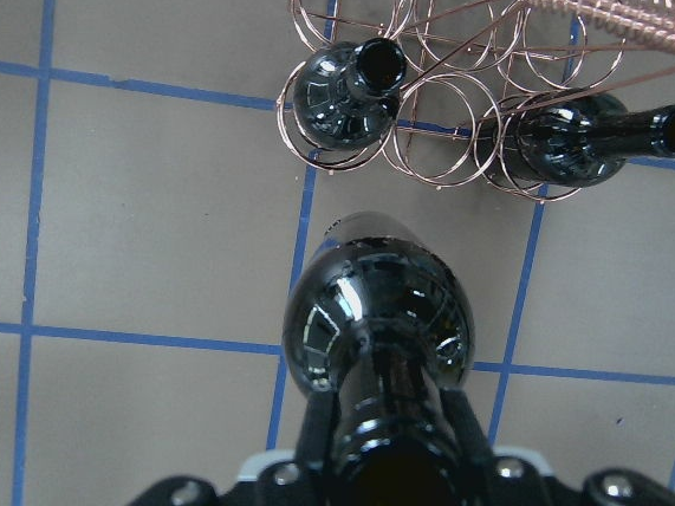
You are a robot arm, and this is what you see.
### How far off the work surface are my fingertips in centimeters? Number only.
38

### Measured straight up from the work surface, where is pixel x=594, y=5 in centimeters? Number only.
32

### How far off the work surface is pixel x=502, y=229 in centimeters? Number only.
0

